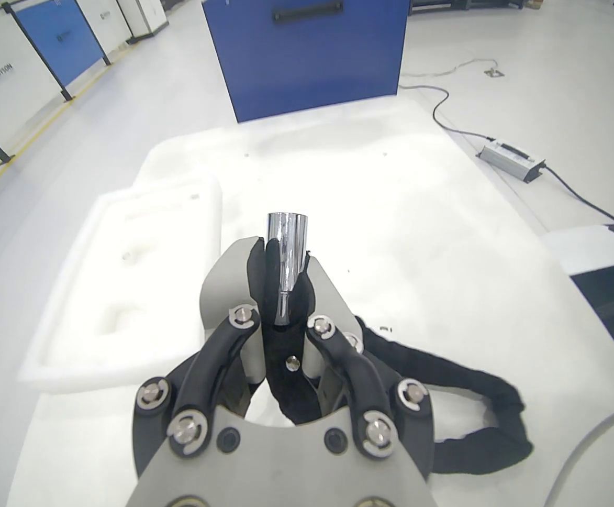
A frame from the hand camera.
<question>What's the depth to the point at x=539, y=221?</question>
<answer>around 43.0 in</answer>
<question>How far is the point at x=186, y=167 from the point at x=154, y=16?</question>
<answer>around 266.4 in</answer>
<question>Check which of the point at x=62, y=192 and the point at x=40, y=161 is farther from the camera.</question>
<answer>the point at x=40, y=161</answer>
